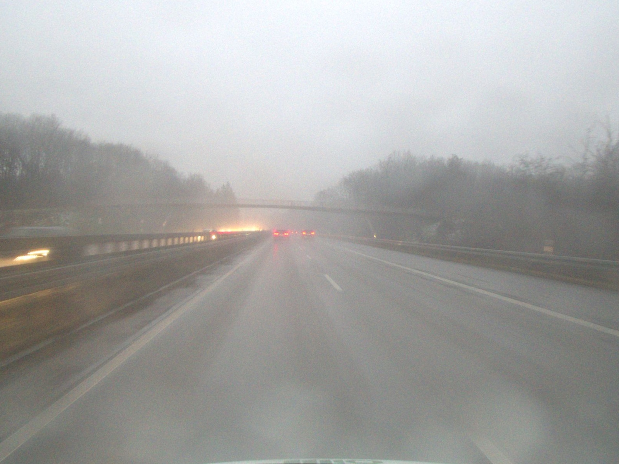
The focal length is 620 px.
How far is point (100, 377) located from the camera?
651 cm

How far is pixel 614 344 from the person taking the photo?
874cm

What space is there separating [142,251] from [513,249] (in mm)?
13699

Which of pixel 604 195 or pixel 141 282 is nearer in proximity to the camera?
pixel 141 282

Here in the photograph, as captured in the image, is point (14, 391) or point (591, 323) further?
point (591, 323)

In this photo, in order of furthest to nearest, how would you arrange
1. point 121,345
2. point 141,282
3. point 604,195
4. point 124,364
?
point 604,195 > point 141,282 > point 121,345 > point 124,364

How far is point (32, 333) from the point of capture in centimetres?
783

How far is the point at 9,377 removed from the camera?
6.30 meters

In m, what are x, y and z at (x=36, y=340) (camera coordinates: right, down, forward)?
(-3.31, 1.25, 7.52)

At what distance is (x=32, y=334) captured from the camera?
767 centimetres

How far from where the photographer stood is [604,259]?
19039 millimetres

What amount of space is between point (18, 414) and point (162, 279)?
1111 cm

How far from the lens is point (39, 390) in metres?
5.88

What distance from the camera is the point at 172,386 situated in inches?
244

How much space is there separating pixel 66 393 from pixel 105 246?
9139 millimetres

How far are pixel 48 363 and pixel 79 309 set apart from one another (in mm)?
2990

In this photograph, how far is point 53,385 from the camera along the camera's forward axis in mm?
6031

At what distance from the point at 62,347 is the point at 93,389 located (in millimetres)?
1954

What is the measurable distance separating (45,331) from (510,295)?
10.9 metres

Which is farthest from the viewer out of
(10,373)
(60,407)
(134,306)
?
(134,306)

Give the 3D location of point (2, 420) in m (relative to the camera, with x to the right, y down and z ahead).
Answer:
(-2.48, 1.45, 5.00)

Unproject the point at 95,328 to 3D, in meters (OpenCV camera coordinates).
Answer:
(-3.25, 1.39, 9.43)
